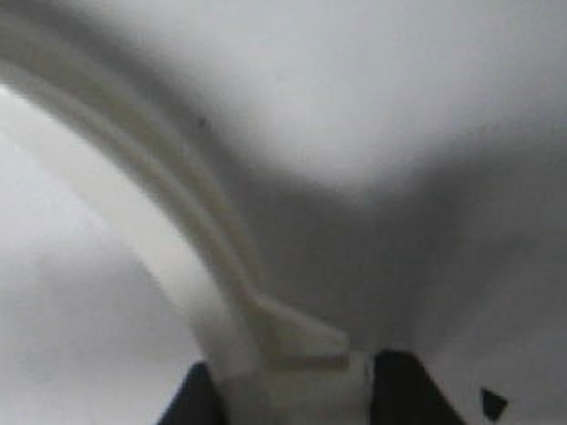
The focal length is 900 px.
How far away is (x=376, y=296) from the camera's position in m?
0.13

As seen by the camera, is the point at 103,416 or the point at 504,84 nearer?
the point at 504,84

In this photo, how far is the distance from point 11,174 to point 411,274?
6.0 cm

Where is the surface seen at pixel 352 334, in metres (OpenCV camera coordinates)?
(0.010, 0.018, 0.135)

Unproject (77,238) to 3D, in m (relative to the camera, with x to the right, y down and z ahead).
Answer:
(-0.030, 0.004, 0.133)

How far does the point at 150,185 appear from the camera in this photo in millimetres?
113

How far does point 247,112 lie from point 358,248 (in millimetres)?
26

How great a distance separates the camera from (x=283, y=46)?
0.12 metres

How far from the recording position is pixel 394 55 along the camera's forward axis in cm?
12.0

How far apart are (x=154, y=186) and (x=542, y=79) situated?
0.176 ft

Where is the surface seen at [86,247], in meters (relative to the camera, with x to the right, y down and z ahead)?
(-0.029, 0.005, 0.133)

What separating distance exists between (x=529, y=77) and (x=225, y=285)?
0.162 feet

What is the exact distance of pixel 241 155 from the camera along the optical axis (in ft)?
0.41

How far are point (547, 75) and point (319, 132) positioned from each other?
1.25 inches

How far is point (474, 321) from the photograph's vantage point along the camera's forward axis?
0.13 meters

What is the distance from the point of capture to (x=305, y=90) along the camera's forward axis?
12.3 cm

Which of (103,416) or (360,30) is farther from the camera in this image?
(103,416)

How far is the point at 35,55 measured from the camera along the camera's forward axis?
0.12 meters

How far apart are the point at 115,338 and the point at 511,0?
0.08 meters

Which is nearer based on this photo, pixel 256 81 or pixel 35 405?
pixel 256 81

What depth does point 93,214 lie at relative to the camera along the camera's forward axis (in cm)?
13.2
